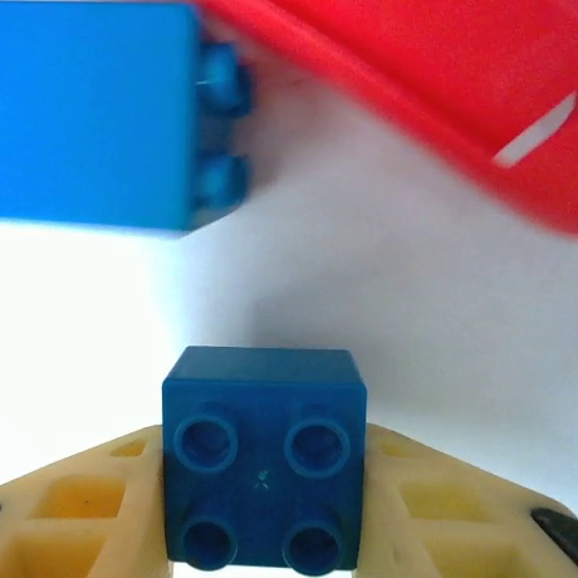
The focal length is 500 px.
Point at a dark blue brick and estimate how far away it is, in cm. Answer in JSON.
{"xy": [264, 414], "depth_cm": 7.8}
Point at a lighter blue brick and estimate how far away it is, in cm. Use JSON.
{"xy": [77, 113], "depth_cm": 7.2}
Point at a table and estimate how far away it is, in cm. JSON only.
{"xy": [460, 352], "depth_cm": 10.4}
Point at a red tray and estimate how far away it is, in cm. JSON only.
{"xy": [460, 88], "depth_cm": 6.2}
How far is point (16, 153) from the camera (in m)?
0.075
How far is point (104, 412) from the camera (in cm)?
11.9
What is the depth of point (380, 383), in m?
0.107
